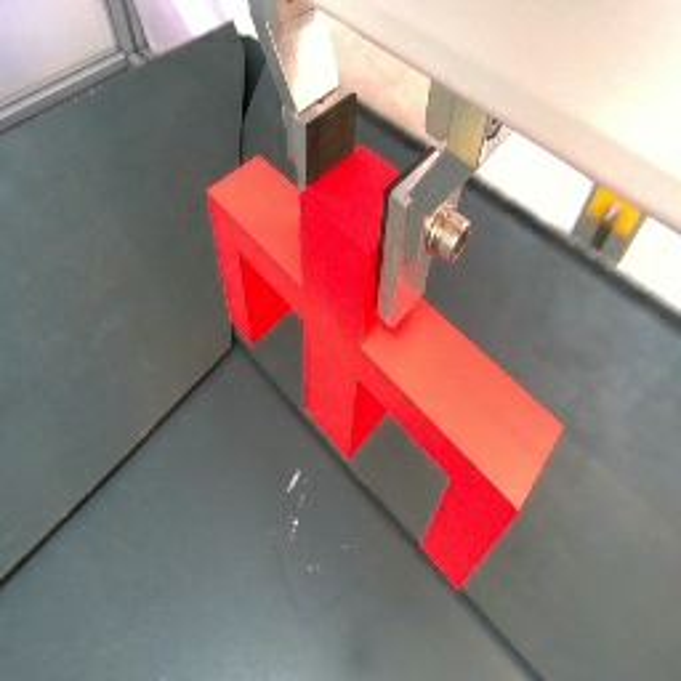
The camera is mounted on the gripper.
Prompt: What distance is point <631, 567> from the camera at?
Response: about 27.3 centimetres

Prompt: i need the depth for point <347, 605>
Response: about 32.4 centimetres

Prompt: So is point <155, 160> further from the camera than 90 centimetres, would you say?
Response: nope

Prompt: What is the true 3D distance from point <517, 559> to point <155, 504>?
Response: about 29.2 centimetres

